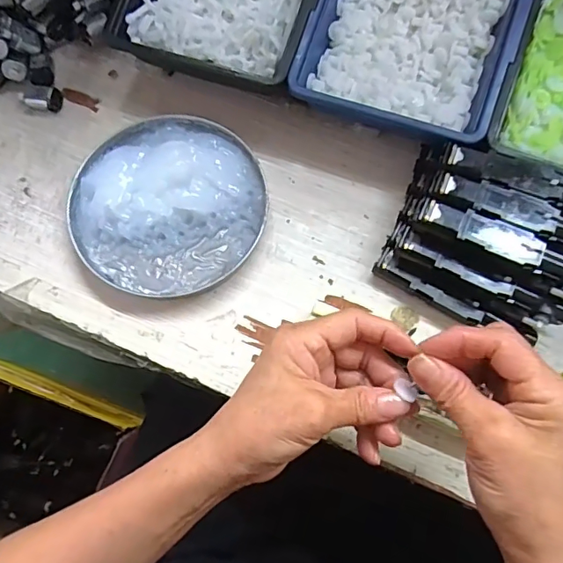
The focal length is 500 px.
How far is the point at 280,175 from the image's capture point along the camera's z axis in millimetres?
400

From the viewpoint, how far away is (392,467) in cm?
33.9

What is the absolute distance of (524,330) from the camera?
0.35m

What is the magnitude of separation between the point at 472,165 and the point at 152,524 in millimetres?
294

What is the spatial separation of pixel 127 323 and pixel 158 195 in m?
0.10

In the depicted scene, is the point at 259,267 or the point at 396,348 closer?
the point at 396,348

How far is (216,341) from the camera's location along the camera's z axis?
1.179 ft

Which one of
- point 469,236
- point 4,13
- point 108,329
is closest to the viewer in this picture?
point 469,236

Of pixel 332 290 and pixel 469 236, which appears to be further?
pixel 332 290

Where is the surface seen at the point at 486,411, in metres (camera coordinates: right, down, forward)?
(0.095, 0.060, 0.231)

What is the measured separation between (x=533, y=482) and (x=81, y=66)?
44.8 centimetres

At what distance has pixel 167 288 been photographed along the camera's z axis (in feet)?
1.21

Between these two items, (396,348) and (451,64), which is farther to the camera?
(451,64)

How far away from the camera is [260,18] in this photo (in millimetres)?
387

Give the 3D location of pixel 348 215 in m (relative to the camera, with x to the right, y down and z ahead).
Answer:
(0.053, -0.052, 0.389)

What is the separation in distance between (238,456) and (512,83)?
0.32m

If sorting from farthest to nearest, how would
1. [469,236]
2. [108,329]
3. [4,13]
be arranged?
[4,13], [108,329], [469,236]

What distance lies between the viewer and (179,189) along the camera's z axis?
0.37 meters

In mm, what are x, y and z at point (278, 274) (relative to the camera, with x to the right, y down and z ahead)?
(-2, -5, 374)

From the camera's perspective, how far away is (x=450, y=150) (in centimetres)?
34.3

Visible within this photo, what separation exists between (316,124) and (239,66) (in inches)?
2.98

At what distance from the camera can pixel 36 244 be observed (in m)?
0.38

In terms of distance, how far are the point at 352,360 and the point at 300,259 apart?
11.6 centimetres
